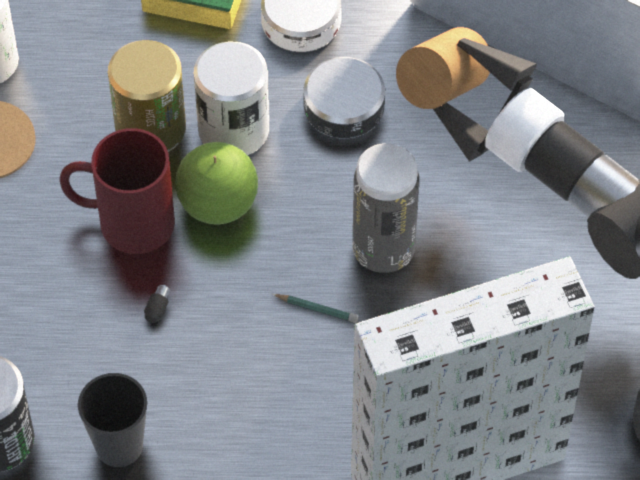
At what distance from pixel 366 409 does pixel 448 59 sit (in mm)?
367

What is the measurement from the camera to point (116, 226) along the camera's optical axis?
7.791ft

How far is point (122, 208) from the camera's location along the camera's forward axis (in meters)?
2.34

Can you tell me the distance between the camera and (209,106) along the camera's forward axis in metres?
2.40

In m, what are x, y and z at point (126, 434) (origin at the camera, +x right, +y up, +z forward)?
(-0.180, -0.181, 2.216)

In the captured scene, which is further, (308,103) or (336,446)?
(308,103)

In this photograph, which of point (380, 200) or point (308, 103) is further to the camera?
point (308, 103)

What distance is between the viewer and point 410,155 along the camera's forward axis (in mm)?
2295

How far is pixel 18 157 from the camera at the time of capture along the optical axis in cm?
246.9

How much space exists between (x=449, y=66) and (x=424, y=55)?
0.03m

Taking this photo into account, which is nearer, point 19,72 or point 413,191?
point 413,191

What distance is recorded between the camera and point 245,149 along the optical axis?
8.069 feet

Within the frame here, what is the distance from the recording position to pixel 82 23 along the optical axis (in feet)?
8.41

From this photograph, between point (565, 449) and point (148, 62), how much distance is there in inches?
22.44

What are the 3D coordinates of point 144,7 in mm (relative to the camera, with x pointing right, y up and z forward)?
(-188, 250, 2563)

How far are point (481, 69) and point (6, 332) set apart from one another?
536 millimetres

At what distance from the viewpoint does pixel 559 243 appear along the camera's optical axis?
7.936 ft
